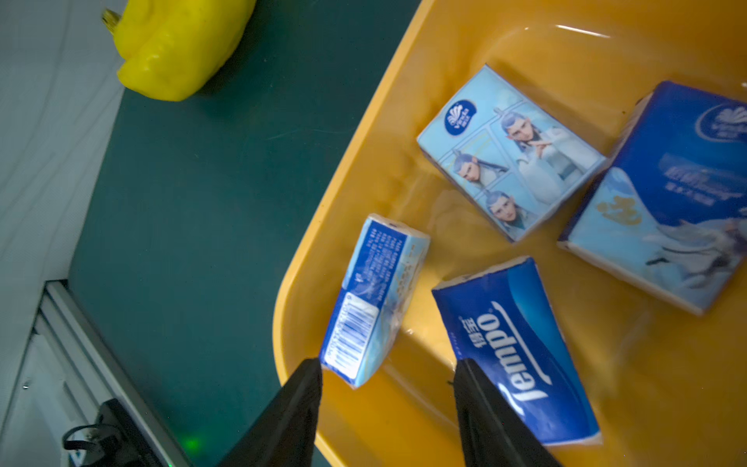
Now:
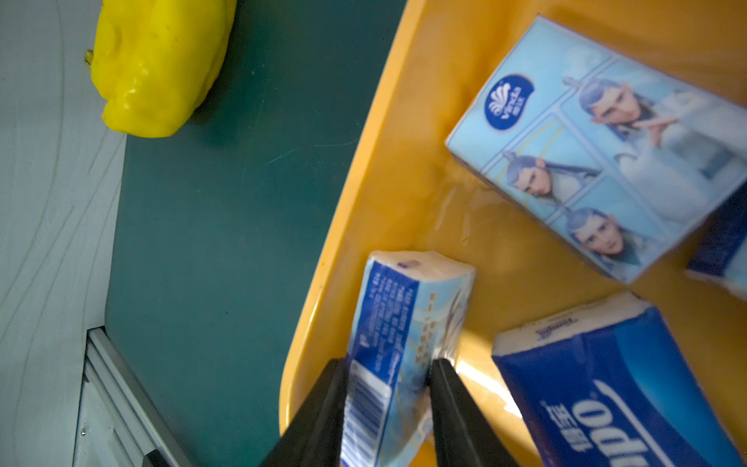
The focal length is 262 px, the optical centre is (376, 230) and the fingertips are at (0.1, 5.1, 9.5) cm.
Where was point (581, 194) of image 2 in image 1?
[496, 182]
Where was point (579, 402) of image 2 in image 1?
[482, 315]
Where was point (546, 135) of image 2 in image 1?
[480, 142]
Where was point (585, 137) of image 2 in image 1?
[502, 146]
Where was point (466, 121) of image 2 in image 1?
[432, 126]
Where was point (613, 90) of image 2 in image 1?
[520, 120]
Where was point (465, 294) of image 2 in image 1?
[425, 254]
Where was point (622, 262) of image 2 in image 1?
[514, 226]
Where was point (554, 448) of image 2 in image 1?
[464, 347]
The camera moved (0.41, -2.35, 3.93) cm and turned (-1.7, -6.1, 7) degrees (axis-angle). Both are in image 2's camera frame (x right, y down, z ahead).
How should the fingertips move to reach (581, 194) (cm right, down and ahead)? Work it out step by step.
In image 1: (496, 182)
Lens distortion: small
Corrected for the turn = (496, 182) rotated by (1.7, 6.1, -7) degrees = (525, 154)
Shift in x = 525 - 581 = -56 px
Pixels from centre = 525 - 376 = 149 px
Depth = (focal length * move right - pixels from centre * move ahead) / shift = (262 * 0.41 - 149 * 3.93) / (-56) = (107.42 - 585.57) / (-56) = -478.15 / (-56) = 8.5 cm
Right of the camera = (x - centre x) * depth / focal length = (581 - 376) * 8.5 / 262 = 6.7 cm
Down from the camera = (y - centre y) * depth / focal length = (194 - 230) * 8.5 / 262 = -1.2 cm
Offset = (right, down, depth) - fingertips = (6.7, -1.2, 8.5) - (0.1, 5.1, 9.5) = (6.6, -6.3, -1.0) cm
Between the fingers? no
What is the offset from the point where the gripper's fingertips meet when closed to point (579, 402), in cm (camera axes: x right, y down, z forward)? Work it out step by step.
In image 1: (482, 315)
Lens distortion: small
Corrected for the turn = (482, 315) rotated by (1.7, 6.1, -7) degrees = (525, 295)
Shift in y = 295 - 402 = -107 px
Pixels from centre = 295 - 230 = 65 px
Depth = (focal length * move down - pixels from centre * move ahead) / shift = (262 * (-2.35) - 65 * 3.93) / (-107) = (-615.7 - 255.45) / (-107) = -871.15 / (-107) = 8.1 cm
Right of the camera ≈ 6.3 cm
Down from the camera ≈ 5.0 cm
Offset = (right, down, depth) - fingertips = (6.3, 5.0, 8.1) - (0.1, 5.1, 9.5) = (6.2, -0.1, -1.4) cm
Between the fingers? no
